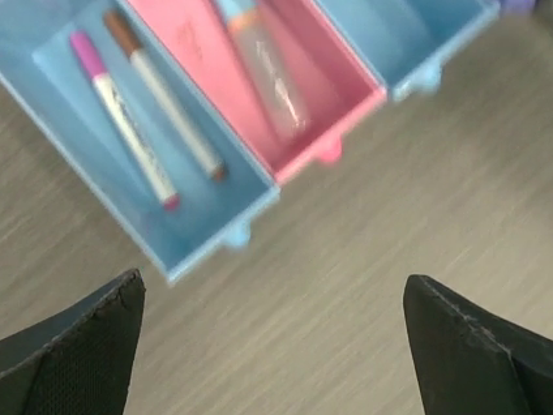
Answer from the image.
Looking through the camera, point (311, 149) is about 26.2cm away.
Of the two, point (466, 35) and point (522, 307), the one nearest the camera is point (466, 35).
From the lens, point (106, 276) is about 33.6cm away.
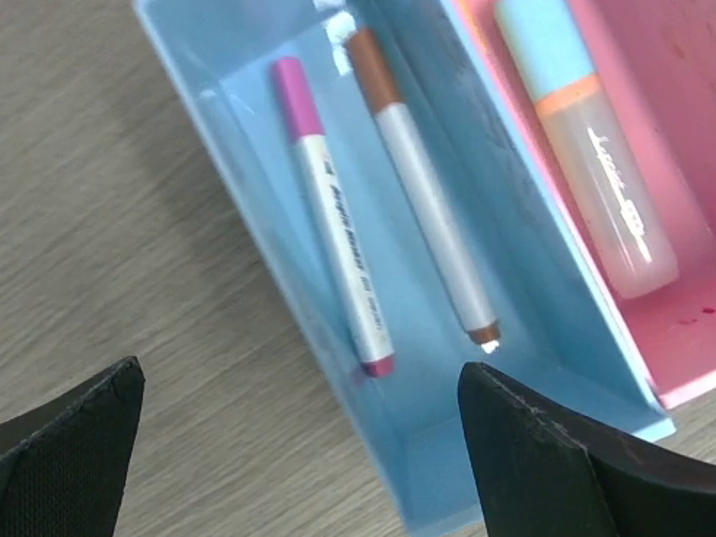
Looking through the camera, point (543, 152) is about 21.7cm away.
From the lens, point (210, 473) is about 22.3cm away.
